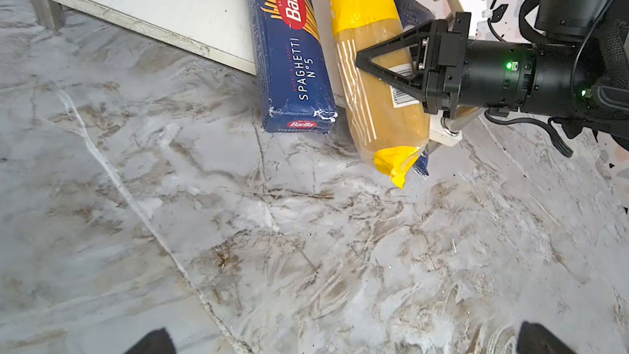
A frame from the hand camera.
1. What left-right and up-down translation of the end effector aligns it with the spaghetti box seen at (291,71), leaving depth alone (cm)? Roughly is fine.
Relative to where the gripper currently aims, the spaghetti box seen at (291,71) lies 5 cm left and 1 cm up.
2. What is the remaining forward travel for the fingers to reach the spaghetti box seen at (291,71) (cm)? Roughly is fine.
Measured along the approach axis, the fingertips are short of the spaghetti box seen at (291,71) by 26 cm.
